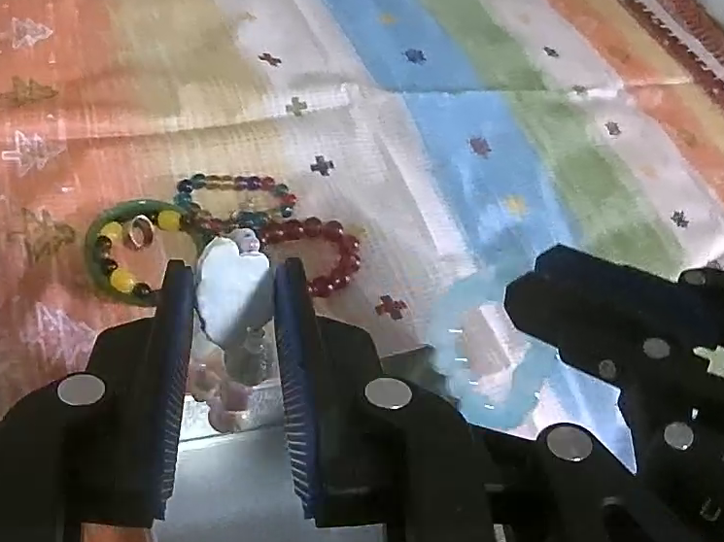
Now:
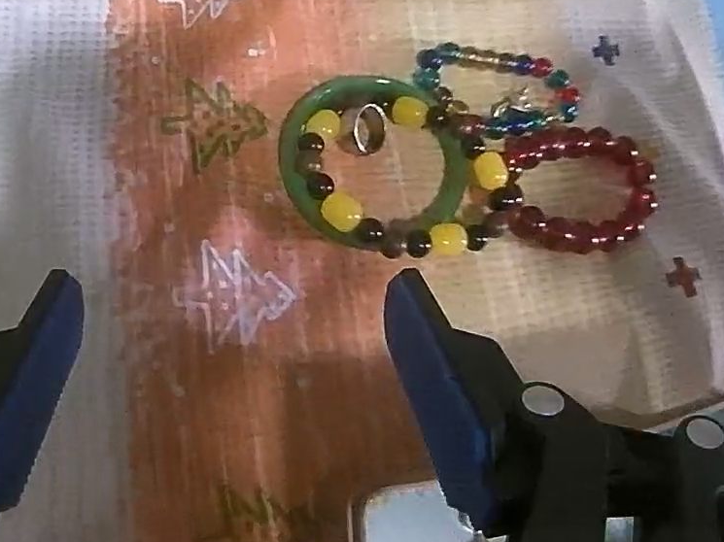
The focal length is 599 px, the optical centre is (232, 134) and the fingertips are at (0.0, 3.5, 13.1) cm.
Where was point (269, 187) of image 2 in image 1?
[79, 272]
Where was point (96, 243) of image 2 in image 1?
out of view
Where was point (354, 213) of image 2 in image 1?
[130, 280]
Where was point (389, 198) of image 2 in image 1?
[157, 272]
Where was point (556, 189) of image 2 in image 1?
[278, 261]
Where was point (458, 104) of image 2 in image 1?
[203, 212]
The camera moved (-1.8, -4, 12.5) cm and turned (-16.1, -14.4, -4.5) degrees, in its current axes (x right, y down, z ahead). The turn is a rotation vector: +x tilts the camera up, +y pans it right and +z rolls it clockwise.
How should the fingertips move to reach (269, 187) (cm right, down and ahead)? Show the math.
Same point in image 1: (79, 272)
Lens distortion: too large to triangulate
Estimated depth ≈ 21.9 cm
Right of the camera = (x - centre x) * depth / focal length = (269 - 232) * 21.9 / 599 = 1.4 cm
Down from the camera = (y - centre y) * depth / focal length = (187 - 134) * 21.9 / 599 = 1.9 cm
Offset = (right, down, depth) - fingertips = (1.4, 1.9, 21.9) - (0.0, 3.5, 13.1) = (1.4, -1.6, 8.8) cm
If I closed now, would that point be between the fingertips? no
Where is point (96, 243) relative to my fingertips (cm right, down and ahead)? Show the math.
Same point in image 1: out of view, so can't triangulate
Estimated depth ≈ 20.5 cm
Right of the camera ≈ -4.8 cm
Down from the camera ≈ 3.8 cm
Offset = (right, down, depth) - fingertips = (-4.8, 3.8, 20.5) - (0.0, 3.5, 13.1) = (-4.8, 0.3, 7.4) cm
If I closed now, would that point be between the fingertips? no
